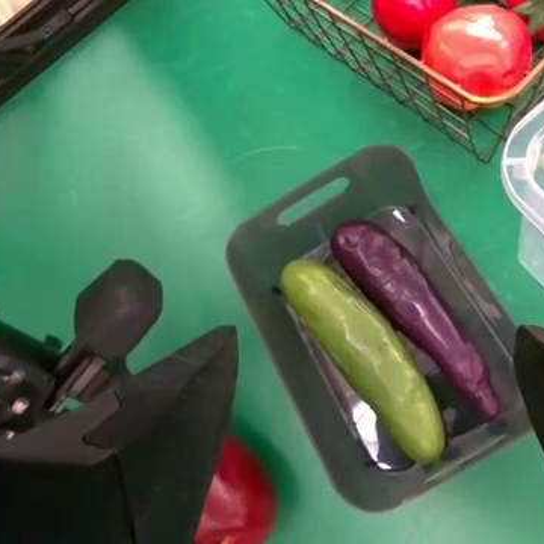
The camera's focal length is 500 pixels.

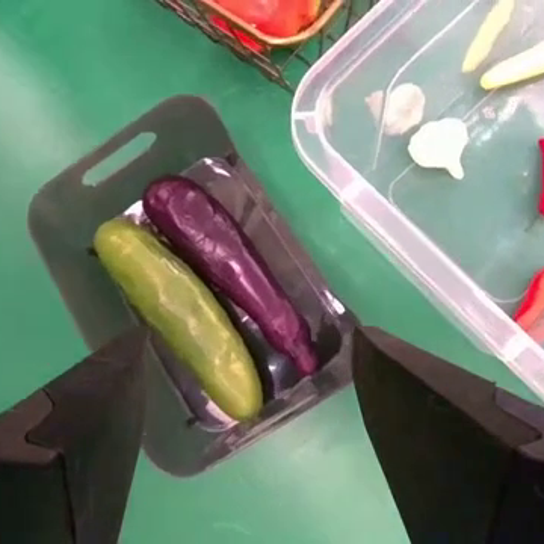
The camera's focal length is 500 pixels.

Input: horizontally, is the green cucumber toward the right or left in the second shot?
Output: left
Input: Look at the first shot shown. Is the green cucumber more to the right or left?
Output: right
